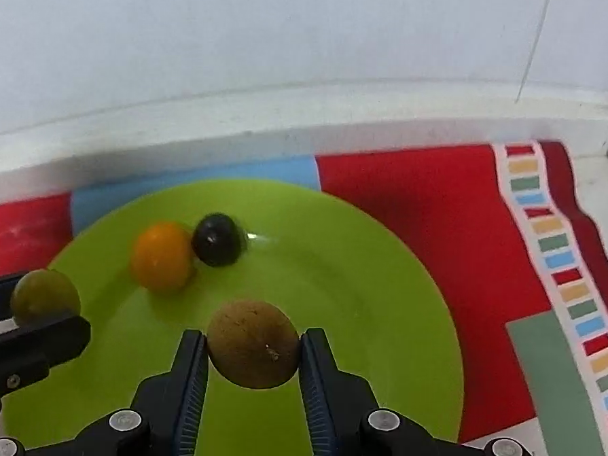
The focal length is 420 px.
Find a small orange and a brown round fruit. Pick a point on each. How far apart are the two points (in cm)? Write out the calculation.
Small orange: at (162, 259), depth ≈ 20.5 cm
Brown round fruit: at (252, 336), depth ≈ 11.2 cm
Gap in the image plane ≈ 4.7 cm
Depth gap = 20.5 - 11.2 = 9.3 cm
Distance = √(gap in the image plane² + depth gap²) = √(4.7² + 9.3²) = 10.4 cm
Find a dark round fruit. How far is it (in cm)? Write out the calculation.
Location: (218, 238)
Edge pixels: (199, 222), (236, 260)
Apparent size = √((236 - 199)² + (260 - 222)²) = 53 px
Real size ≈ 2.8 cm
Depth = focal length · real size / apparent size = 420 · 2.8 / 53 = 22.2 cm
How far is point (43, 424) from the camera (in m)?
0.17
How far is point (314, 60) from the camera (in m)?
0.23
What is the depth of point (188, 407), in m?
0.09
